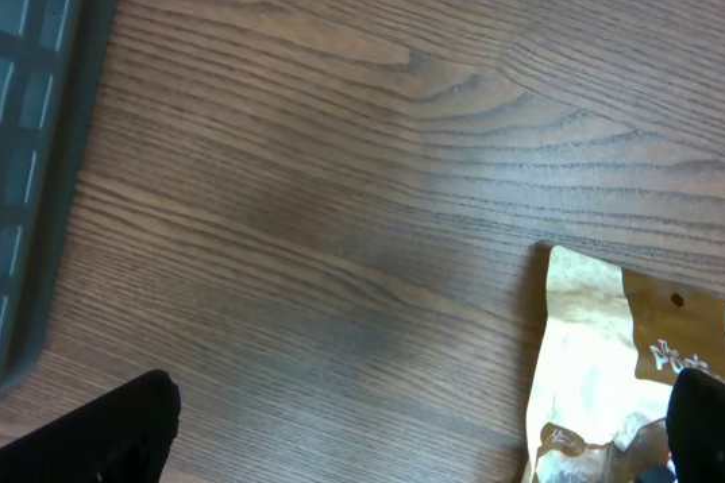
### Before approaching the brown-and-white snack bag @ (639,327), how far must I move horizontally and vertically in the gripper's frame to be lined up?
121 mm right, 70 mm down

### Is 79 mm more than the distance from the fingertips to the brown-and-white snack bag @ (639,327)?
No

